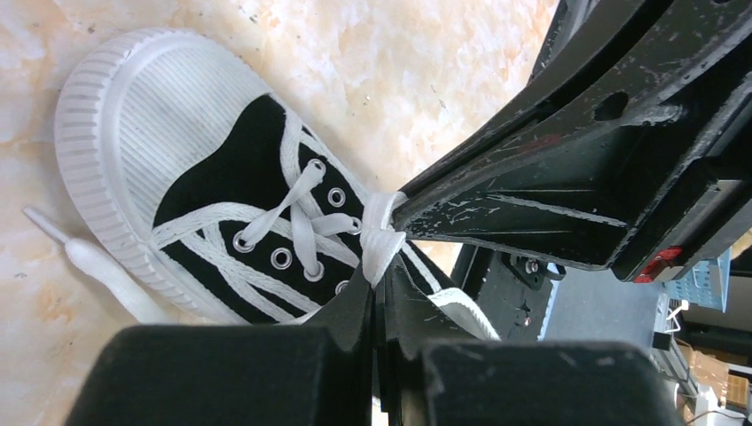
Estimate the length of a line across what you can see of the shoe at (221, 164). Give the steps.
True size ≈ 9.0 cm
Edge pixels: (121, 264), (284, 104)
Apparent size = √((284 − 121)² + (264 − 104)²) = 228 px
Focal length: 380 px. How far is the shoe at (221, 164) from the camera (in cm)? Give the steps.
Distance = focal length × true size ÷ apparent size = 380 × 9.0 ÷ 228 = 15.0 cm
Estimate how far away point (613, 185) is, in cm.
13.1
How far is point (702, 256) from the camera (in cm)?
12.3
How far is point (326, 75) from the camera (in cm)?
23.1
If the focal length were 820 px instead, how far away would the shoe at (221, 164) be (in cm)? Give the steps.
Distance = focal length × true size ÷ apparent size = 820 × 9.0 ÷ 228 = 32.4 cm
